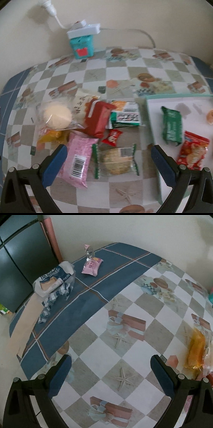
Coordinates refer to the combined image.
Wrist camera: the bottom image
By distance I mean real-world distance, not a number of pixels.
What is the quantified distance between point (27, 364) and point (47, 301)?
0.18 meters

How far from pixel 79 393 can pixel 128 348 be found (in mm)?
143

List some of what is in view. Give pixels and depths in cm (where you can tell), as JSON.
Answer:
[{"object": "blue-white bag", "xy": [55, 279], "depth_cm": 27.3}, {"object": "pink packet", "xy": [92, 265], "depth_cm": 28.5}, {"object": "orange packet", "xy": [196, 351]}, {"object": "dark fridge", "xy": [12, 264]}]

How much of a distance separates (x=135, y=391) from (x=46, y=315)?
0.28 m

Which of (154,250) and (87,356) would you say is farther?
(154,250)

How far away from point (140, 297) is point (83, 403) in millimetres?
284

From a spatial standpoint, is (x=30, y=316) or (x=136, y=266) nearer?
(x=30, y=316)

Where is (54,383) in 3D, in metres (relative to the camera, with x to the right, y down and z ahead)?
(-0.044, 0.050, 0.064)

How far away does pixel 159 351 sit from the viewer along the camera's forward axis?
186 mm

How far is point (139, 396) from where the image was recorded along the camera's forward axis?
151mm

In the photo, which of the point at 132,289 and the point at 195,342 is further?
the point at 132,289

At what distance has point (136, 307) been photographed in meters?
0.24

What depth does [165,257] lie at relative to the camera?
334 mm

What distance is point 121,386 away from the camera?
0.539 feet

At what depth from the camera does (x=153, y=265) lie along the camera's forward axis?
1.034 ft

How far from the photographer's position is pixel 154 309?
23.2cm

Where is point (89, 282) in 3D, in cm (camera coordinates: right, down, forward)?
(-5.1, -12.0, 29.1)

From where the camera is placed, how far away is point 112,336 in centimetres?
21.1
